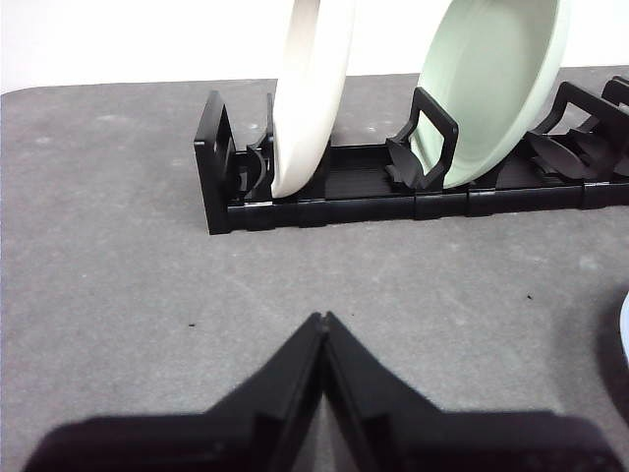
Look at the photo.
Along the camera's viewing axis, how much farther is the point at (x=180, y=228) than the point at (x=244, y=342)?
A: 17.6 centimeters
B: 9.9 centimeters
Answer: B
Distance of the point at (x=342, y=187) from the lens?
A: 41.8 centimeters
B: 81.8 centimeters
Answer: A
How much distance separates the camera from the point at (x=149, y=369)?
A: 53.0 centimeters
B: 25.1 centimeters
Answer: B
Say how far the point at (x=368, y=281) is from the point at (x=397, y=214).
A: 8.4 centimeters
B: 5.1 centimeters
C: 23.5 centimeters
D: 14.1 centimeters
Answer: A
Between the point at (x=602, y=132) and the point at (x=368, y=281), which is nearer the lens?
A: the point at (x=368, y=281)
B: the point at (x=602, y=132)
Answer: A
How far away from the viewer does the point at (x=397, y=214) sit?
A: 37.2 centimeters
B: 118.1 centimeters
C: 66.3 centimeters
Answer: A
